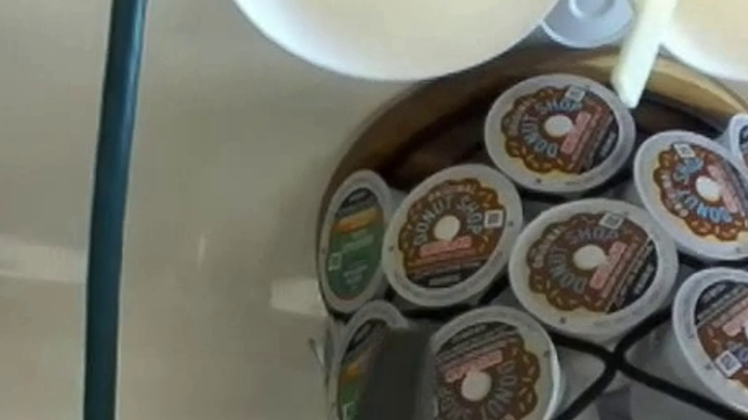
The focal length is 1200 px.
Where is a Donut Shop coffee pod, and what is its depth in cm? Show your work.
Pixel: (453, 231)
Edge pixels: (421, 307), (480, 165)
Span in the image = √((480 − 421)² + (307 − 165)²) = 154 px
Actual span ≈ 4.9 cm
Distance = focal length × actual span ÷ span in the image = 1200 × 4.9 ÷ 154 = 38.2 cm
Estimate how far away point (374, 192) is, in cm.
40.1
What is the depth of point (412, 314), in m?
0.356
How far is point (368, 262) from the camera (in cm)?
38.3
